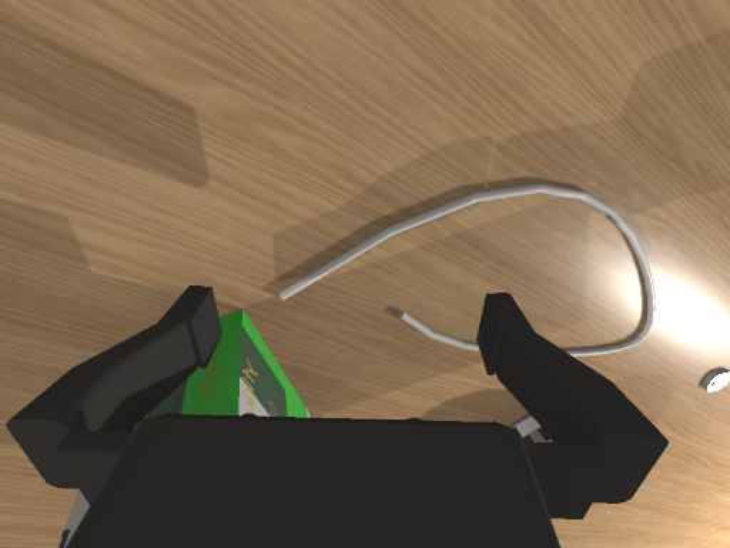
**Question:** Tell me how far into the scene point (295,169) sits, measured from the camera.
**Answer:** 15.0 cm.

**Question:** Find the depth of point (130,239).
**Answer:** 14.9 cm.

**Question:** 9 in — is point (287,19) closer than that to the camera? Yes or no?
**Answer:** Yes.

